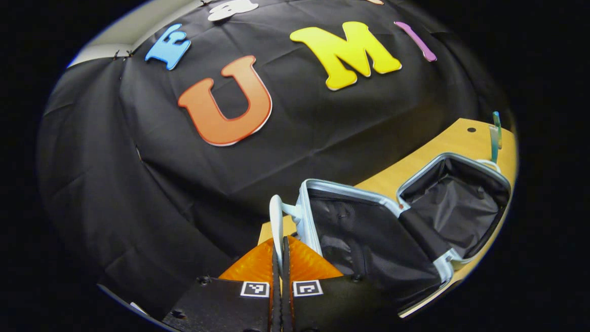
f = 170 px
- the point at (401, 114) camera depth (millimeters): 425
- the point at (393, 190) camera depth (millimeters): 385
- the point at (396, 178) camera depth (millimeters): 421
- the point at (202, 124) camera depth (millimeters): 428
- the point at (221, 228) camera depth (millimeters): 512
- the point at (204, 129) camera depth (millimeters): 431
